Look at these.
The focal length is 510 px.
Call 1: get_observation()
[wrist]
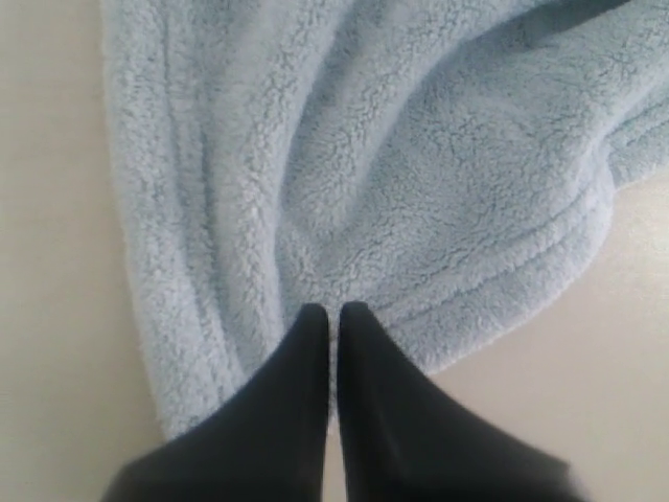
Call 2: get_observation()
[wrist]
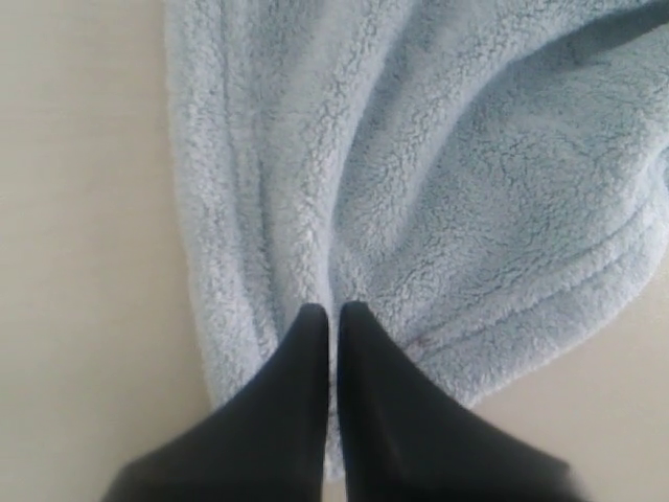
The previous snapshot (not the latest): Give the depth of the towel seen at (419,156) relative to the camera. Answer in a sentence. Along the camera's viewing axis, the towel seen at (419,156) is 16.5 cm out.
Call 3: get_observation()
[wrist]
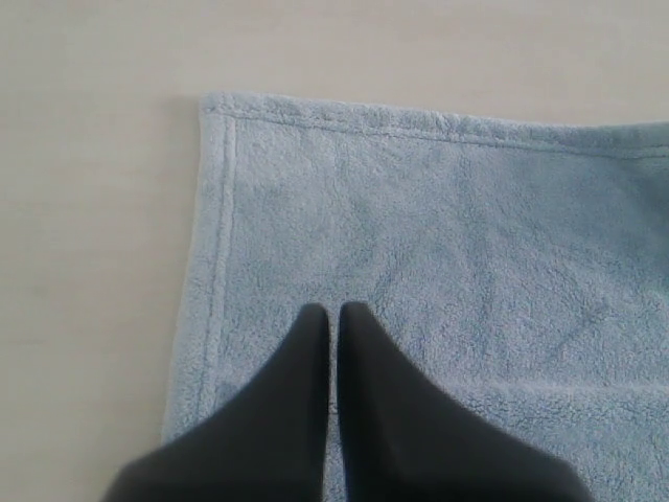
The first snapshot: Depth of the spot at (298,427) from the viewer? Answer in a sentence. The spot at (298,427) lies at roughly 6.7 cm from the camera.
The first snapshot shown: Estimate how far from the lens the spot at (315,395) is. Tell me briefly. The depth of the spot at (315,395) is 7.8 cm.
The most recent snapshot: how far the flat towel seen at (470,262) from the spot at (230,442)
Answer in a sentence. The spot at (230,442) lies at a distance from the flat towel seen at (470,262) of about 24.7 cm.
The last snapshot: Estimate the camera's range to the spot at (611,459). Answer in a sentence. Measured from the camera, the spot at (611,459) is 25.2 cm away.
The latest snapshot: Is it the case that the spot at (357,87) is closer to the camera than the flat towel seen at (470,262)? No
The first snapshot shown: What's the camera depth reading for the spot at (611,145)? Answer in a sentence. The spot at (611,145) appears at a camera distance of 18.8 cm.
